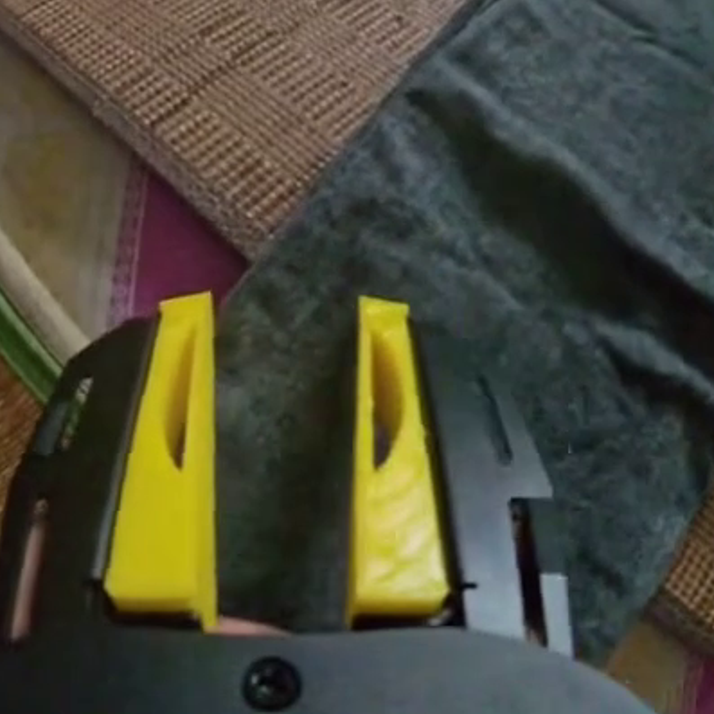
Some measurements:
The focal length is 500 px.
- depth from camera for point (15, 13)
Reply in plain English.
- 23.3 cm or so.
- depth from camera for point (281, 153)
Reply in plain English.
- About 24.3 cm.
- Would point (675, 603) be more than 10 cm from the camera in this shot?
- yes
- Point (117, 99) is how far from the camera? Reply in plain English.
- The camera is 23.3 cm from point (117, 99).
- Less than 20 cm between the lens and point (189, 279)?
- no
- Point (117, 99) from point (675, 603), distance? Reply in plain English.
- roughly 40.6 cm
- What's the camera depth reading for point (99, 80)? Reply in plain English.
- Looks like 23.3 cm.
- What depth does the camera see point (85, 252) at? Reply in plain English.
- Close to 23.0 cm.
